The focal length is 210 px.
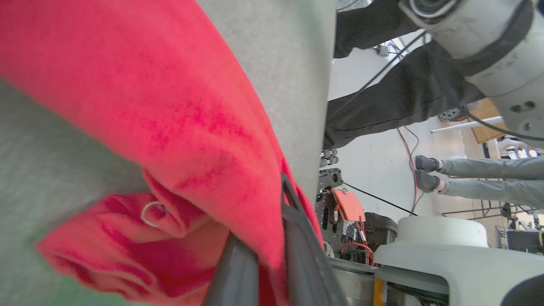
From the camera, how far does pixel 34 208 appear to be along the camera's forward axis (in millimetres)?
82

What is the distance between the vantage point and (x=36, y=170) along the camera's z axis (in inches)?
3.32
